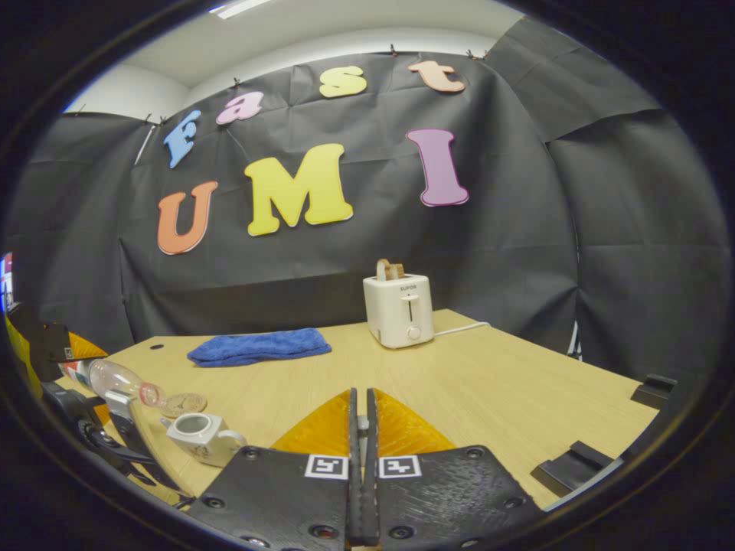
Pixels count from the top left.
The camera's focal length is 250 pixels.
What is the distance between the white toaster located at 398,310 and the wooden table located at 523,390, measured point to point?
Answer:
about 312 millimeters
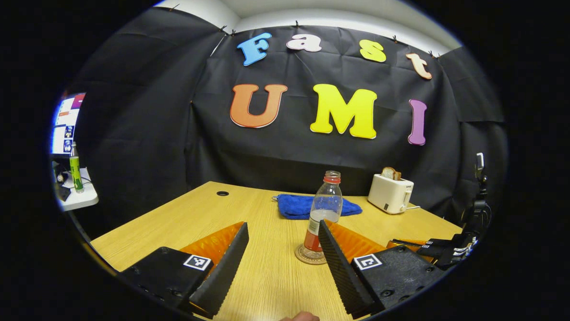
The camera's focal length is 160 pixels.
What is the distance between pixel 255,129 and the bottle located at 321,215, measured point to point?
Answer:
about 576 millimeters
